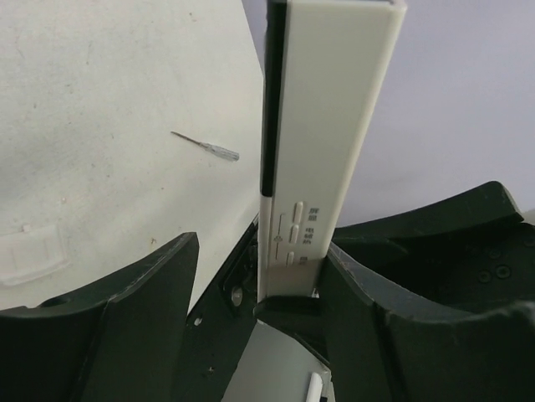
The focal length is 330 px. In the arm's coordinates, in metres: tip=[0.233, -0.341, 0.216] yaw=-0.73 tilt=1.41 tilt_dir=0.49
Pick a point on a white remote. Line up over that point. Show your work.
White remote: at (329, 48)
Where the gripper would land: (11, 261)
Gap right in the image ≈ -0.080 m, ignoring height (the point only appears right of the landing spot because of the viewpoint)
Gap up in the image ≈ 0.018 m
Image right, in the arm's axes = (cos(yaw), sin(yaw)) = (cos(-0.73), sin(-0.73)) = (0.745, -0.667)
Image up, in the arm's axes = (-sin(yaw), cos(yaw)) = (0.667, 0.745)
Move = gap right × image right + gap up × image up = -0.080 × (0.745, -0.667) + 0.018 × (0.667, 0.745) = (-0.048, 0.067) m
New position = tip + move = (0.233, -0.341) + (-0.048, 0.067) = (0.185, -0.274) m
Length of the move = √((-0.048)² + 0.067²) = 0.082 m
Lined up already (within 0.02 m)? 0.082 ≥ 0.02, so no
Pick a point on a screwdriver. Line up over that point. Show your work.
Screwdriver: at (218, 151)
Where the gripper would land: (11, 261)
Gap right in the image ≈ 0.233 m
Gap up in the image ≈ 0.188 m
Image right, in the arm's axes = (cos(yaw), sin(yaw)) = (cos(-0.73), sin(-0.73)) = (0.745, -0.667)
Image up, in the arm's axes = (-sin(yaw), cos(yaw)) = (0.667, 0.745)
Move = gap right × image right + gap up × image up = 0.233 × (0.745, -0.667) + 0.188 × (0.667, 0.745) = (0.299, -0.015) m
New position = tip + move = (0.233, -0.341) + (0.299, -0.015) = (0.532, -0.356) m
Length of the move = √(0.299² + (-0.015)²) = 0.299 m
Lined up already (within 0.02 m)? 0.299 ≥ 0.02, so no
